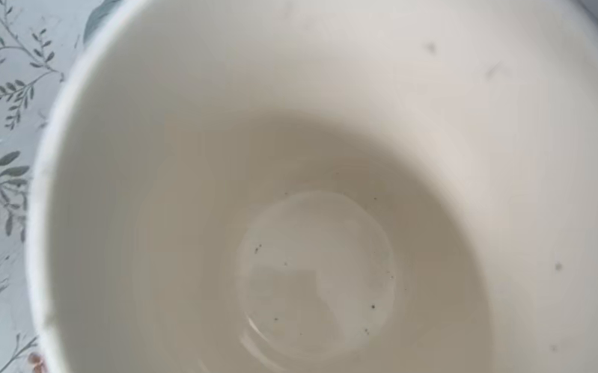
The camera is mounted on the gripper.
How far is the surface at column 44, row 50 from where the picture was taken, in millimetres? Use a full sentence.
The surface at column 44, row 50 is at a depth of 290 millimetres.
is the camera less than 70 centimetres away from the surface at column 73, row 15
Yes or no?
Yes
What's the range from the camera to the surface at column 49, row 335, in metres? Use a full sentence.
The depth of the surface at column 49, row 335 is 0.059 metres.
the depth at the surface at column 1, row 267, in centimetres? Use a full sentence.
In this image, the depth of the surface at column 1, row 267 is roughly 26.2 centimetres.
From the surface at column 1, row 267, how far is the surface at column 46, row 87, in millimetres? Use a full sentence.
From the surface at column 1, row 267 to the surface at column 46, row 87 it is 91 millimetres.
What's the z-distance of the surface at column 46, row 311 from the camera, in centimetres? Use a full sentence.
Relative to the camera, the surface at column 46, row 311 sits at a depth of 6.0 centimetres.
